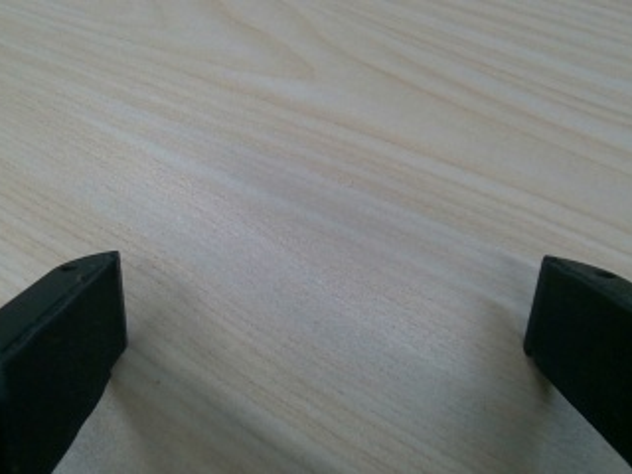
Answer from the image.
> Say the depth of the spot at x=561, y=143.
About 0.131 meters
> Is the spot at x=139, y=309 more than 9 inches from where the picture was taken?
No
